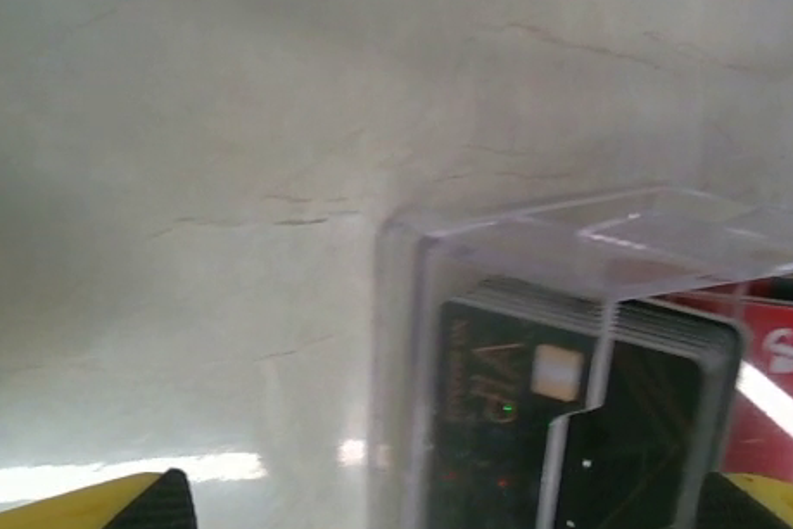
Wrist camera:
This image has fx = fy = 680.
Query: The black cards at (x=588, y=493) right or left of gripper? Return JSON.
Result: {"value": "right"}
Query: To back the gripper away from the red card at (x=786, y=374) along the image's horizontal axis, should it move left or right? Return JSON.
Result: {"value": "left"}
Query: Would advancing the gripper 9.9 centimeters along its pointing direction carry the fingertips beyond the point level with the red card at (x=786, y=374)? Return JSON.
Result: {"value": true}
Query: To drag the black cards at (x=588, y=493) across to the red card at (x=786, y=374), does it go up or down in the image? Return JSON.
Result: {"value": "up"}
